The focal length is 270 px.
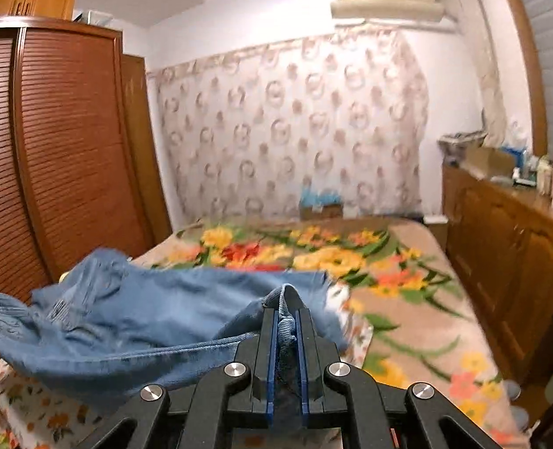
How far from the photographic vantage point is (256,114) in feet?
6.989

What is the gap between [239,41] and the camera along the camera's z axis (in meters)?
1.960

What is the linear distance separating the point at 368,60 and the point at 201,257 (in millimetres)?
1822

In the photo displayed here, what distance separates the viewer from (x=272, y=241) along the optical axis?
139.9cm

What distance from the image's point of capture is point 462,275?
1555mm

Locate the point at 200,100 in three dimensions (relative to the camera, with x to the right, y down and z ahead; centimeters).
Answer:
(-63.4, -105.1, 217.1)

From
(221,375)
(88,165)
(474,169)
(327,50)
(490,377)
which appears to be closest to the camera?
(221,375)

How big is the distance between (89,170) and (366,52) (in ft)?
6.534

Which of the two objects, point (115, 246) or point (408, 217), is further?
point (408, 217)

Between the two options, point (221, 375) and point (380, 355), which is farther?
point (380, 355)

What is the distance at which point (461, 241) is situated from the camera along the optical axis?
5.292 feet

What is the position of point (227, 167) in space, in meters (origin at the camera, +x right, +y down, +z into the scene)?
(-0.404, -0.474, 2.303)

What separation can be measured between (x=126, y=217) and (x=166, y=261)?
44.6cm

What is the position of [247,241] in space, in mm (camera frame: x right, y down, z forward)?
(-144, 84, 1426)

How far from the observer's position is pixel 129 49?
1906 mm

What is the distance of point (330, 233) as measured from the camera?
56.34 inches

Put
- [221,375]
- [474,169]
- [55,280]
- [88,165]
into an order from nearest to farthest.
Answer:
[221,375] → [55,280] → [88,165] → [474,169]

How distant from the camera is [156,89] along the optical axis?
7.239ft

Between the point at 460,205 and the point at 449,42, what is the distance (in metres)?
1.324

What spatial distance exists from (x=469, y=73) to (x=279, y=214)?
6.535 ft

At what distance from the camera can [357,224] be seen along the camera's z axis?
1505 millimetres

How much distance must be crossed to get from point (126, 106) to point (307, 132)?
131.0 cm

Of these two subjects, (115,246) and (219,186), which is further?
(219,186)
